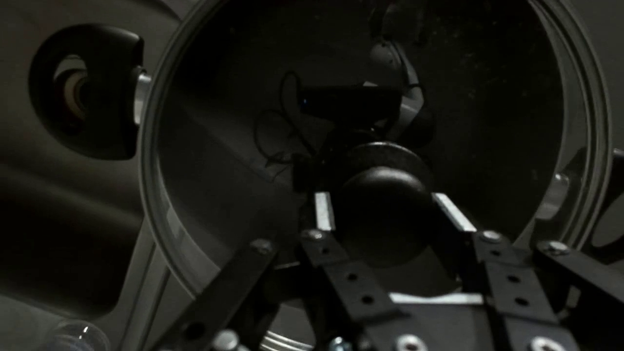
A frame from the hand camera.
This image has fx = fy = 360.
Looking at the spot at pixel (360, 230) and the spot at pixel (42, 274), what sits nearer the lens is the spot at pixel (360, 230).
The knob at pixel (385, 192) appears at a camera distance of 15 cm.
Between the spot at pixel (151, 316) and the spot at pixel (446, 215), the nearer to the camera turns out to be the spot at pixel (446, 215).
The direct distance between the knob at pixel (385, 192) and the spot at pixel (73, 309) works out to 44 cm.
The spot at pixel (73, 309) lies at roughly 42 cm from the camera.
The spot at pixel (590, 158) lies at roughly 19 cm from the camera.
